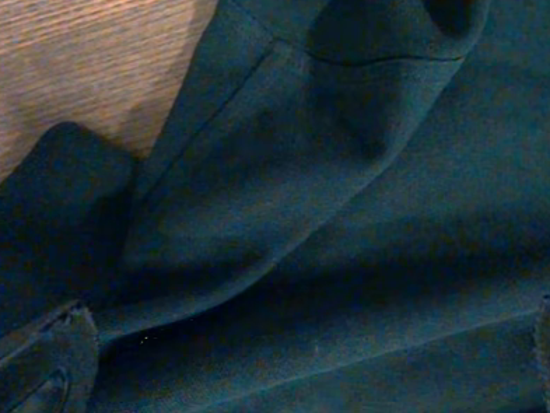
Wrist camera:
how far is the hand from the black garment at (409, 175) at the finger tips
4.0 in.
